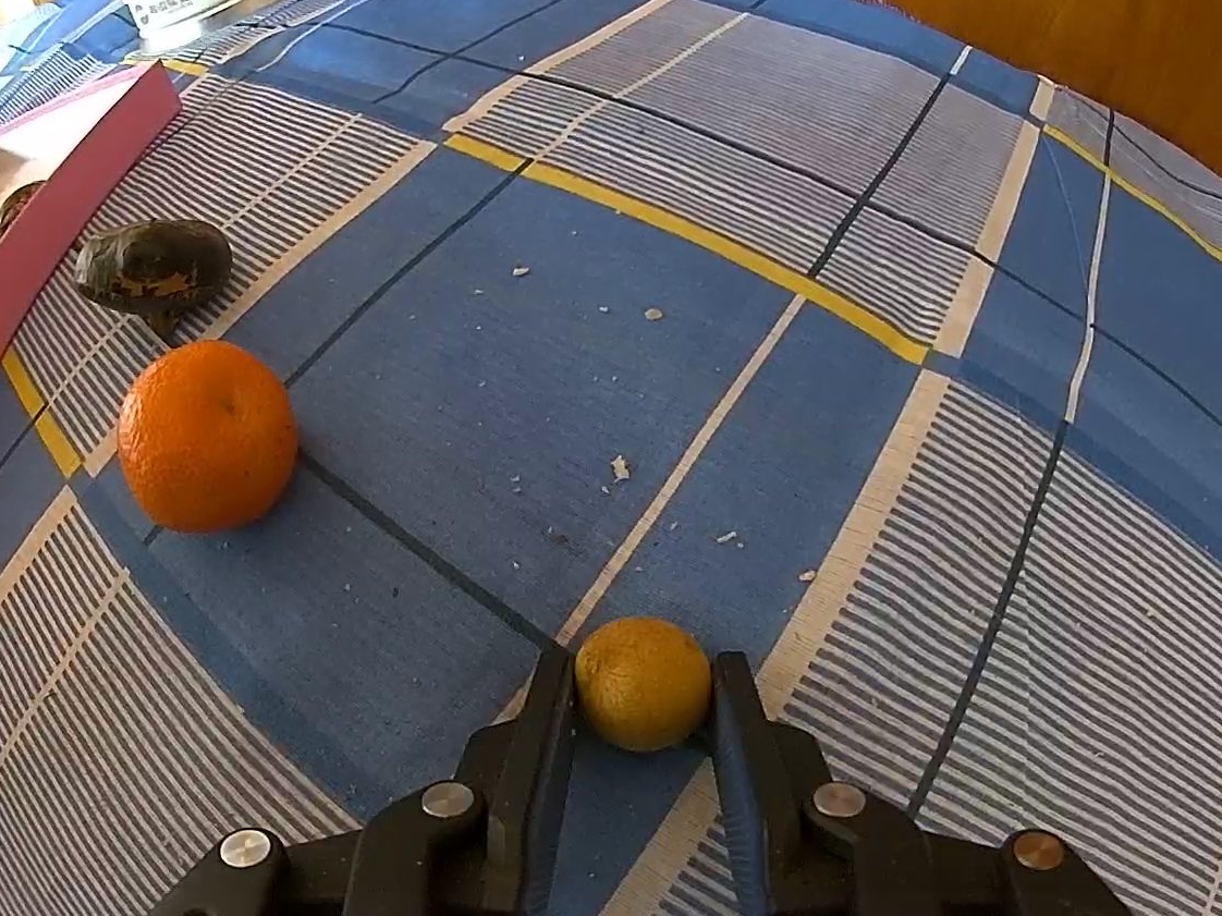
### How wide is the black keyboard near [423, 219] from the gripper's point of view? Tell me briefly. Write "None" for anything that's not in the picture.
None

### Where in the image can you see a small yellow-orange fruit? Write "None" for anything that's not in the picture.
[645, 684]

